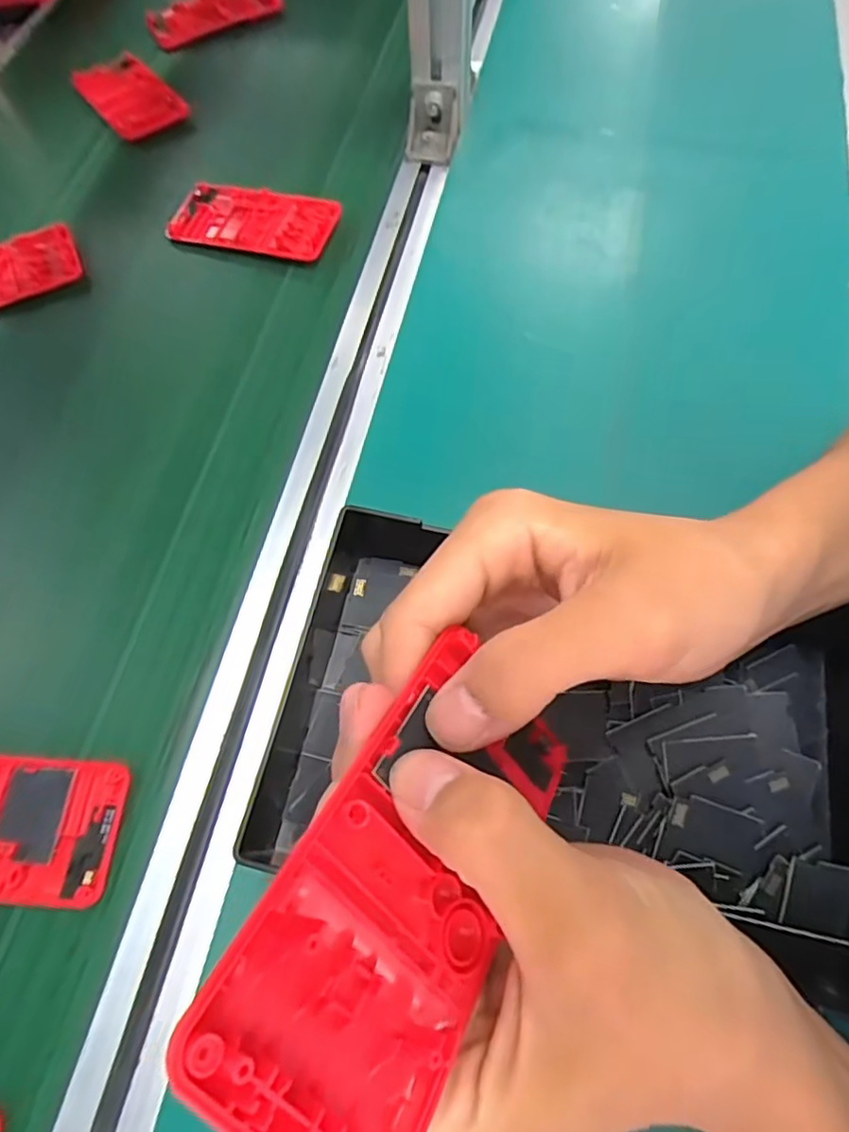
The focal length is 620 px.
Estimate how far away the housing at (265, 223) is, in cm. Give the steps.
Opposite edges: (176, 210), (332, 235)
Real size ≈ 11.7 cm
Size in the image = √((332 − 176)² + (235 − 210)²) = 158 px
Distance = focal length × real size ÷ size in the image = 620 × 11.7 ÷ 158 = 45.9 cm
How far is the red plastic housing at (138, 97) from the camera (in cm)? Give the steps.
Opposite edges: (72, 72), (189, 117)
Real size ≈ 10.6 cm
Size in the image = √((189 − 72)² + (117 − 72)²) = 125 px
Distance = focal length × real size ÷ size in the image = 620 × 10.6 ÷ 125 = 52.6 cm
